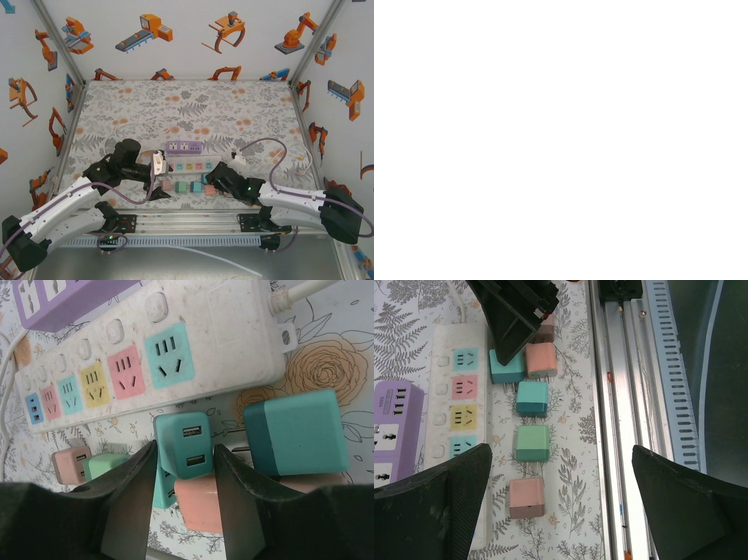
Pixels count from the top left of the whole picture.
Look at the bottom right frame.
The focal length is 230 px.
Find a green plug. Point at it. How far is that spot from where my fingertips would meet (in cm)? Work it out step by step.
Where the fingertips would meet: pixel (560, 449), depth ≈ 14.9 cm
Green plug: pixel (533, 443), depth ≈ 28.7 cm
Ahead = object depth − fingertip depth = 28.7 − 14.9 = 13.8 cm
Right of the fingertips ≈ -3.3 cm
Down from the fingertips ≈ 1.0 cm
Distance = √(ahead² + right² + down²) = √(13.8² + (-3.3)² + 1.0²) = 14.2 cm
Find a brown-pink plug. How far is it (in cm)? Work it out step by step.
Pixel: (527, 497)
Edge pixels: (525, 478), (527, 517)
Apparent size = √((527 − 525)² + (517 − 478)²) = 39 px
Actual size ≈ 4.5 cm
Depth = focal length × actual size ÷ apparent size = 230 × 4.5 ÷ 39 = 26.5 cm
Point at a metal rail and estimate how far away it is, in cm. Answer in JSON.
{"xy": [626, 426], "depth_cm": 32.1}
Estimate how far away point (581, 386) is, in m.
0.336
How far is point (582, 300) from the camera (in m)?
0.375
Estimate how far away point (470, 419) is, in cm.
29.3
